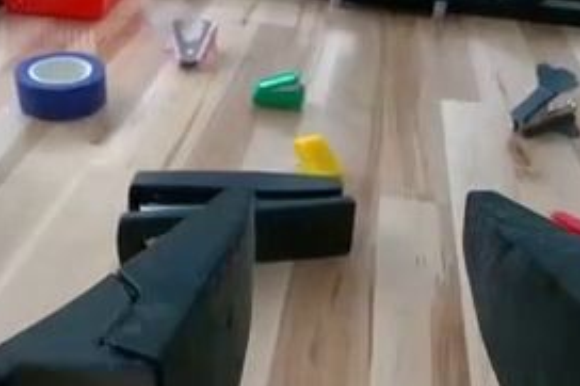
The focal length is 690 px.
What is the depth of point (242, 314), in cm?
9.5
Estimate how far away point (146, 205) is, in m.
0.368
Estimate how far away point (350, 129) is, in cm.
49.7
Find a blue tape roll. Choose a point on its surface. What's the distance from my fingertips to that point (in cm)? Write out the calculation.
Where the fingertips would meet: at (362, 233), depth ≈ 11.0 cm
Blue tape roll: at (60, 77), depth ≈ 48.3 cm
Ahead = object depth - fingertip depth = 48.3 - 11.0 = 37.3 cm
Right of the fingertips ≈ -17.7 cm
Down from the fingertips ≈ -4.4 cm
Straight-line distance = √(ahead² + right² + down²) = √(37.3² + (-17.7)² + (-4.4)²) = 41.5 cm
